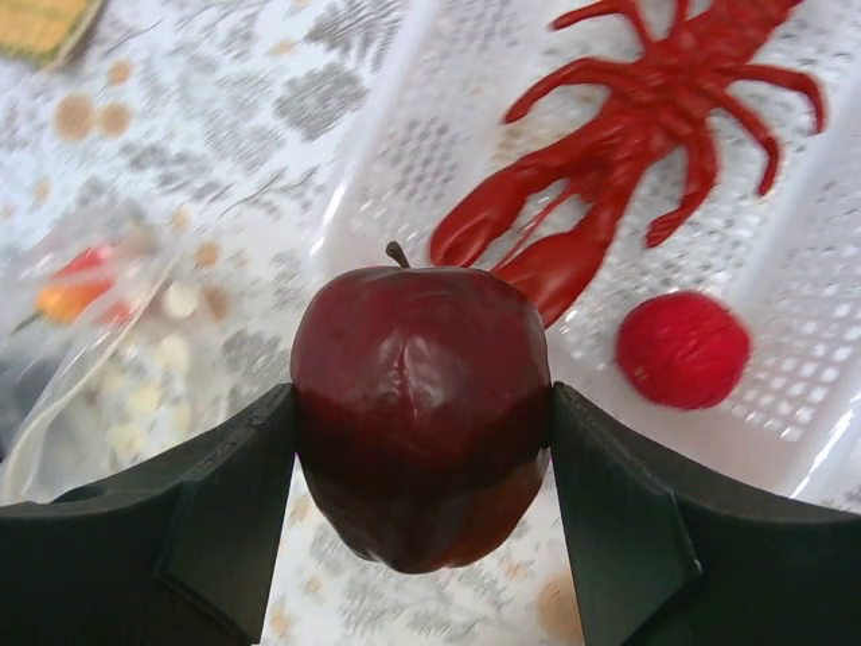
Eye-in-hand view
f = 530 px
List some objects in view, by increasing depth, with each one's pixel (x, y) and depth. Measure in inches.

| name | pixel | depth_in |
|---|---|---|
| red ball | [682, 350] | 10.3 |
| red toy lobster | [662, 101] | 11.4 |
| white plastic basket | [787, 261] | 12.0 |
| clear plastic bag | [110, 357] | 16.5 |

